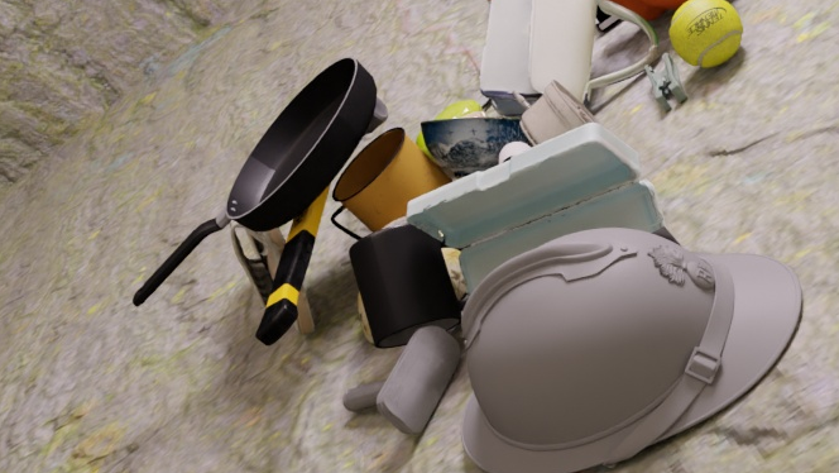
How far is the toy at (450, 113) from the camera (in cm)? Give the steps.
Edges: (419, 147), (475, 100)
Real size ≈ 8.2 cm
Size in pixels = √((475 − 419)² + (147 − 100)²) = 73 px
Focal length ≈ 1160 px
Distance = focal length × real size ÷ size in pixels = 1160 × 8.2 ÷ 73 = 130.3 cm
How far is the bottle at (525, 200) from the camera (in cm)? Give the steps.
Edges: (457, 238), (577, 189)
Real size ≈ 11.9 cm
Size in pixels = √((577 − 457)² + (238 − 189)²) = 130 px
Distance = focal length × real size ÷ size in pixels = 1160 × 11.9 ÷ 130 = 106.2 cm
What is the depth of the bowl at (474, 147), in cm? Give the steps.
Edges: (428, 152), (523, 132)
Real size ≈ 10.0 cm
Size in pixels = √((523 − 428)² + (152 − 132)²) = 97 px
Distance = focal length × real size ÷ size in pixels = 1160 × 10.0 ÷ 97 = 119.6 cm
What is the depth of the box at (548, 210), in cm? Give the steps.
Edges: (408, 223), (634, 151)
Real size ≈ 18.8 cm
Size in pixels = √((634 − 408)² + (223 − 151)²) = 237 px
Distance = focal length × real size ÷ size in pixels = 1160 × 18.8 ÷ 237 = 92.0 cm
